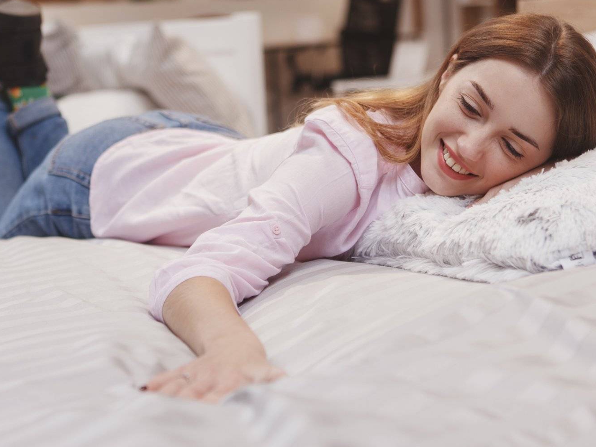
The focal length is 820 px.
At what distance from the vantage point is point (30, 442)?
23.3 inches

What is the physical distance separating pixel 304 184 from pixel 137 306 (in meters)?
0.26

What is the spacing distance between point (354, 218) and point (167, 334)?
369 mm

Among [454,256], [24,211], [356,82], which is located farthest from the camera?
[356,82]

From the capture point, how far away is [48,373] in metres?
0.75

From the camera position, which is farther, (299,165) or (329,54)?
(329,54)

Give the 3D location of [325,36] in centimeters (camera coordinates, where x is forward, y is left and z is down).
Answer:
(648, -22, -149)

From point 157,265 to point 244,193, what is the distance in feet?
0.59

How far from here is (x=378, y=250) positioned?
3.70 ft

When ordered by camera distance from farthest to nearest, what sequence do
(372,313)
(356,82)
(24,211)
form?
1. (356,82)
2. (24,211)
3. (372,313)

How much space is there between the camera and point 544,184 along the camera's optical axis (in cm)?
102

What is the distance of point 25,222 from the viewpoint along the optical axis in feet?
5.17

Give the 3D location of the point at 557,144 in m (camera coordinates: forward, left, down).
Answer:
(1.12, -0.35, -0.11)

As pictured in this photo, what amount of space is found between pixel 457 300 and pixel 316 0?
5788 millimetres

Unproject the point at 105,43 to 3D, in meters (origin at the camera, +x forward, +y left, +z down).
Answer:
(3.01, 0.72, -0.67)

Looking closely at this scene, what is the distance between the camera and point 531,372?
679 mm

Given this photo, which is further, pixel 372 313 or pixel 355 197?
pixel 355 197

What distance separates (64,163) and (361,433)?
1.14 m

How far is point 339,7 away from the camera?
6602mm

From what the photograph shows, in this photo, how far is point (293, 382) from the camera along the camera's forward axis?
0.67m

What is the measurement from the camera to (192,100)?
2880 millimetres

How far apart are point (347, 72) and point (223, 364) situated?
215 inches

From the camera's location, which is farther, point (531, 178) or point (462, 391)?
point (531, 178)
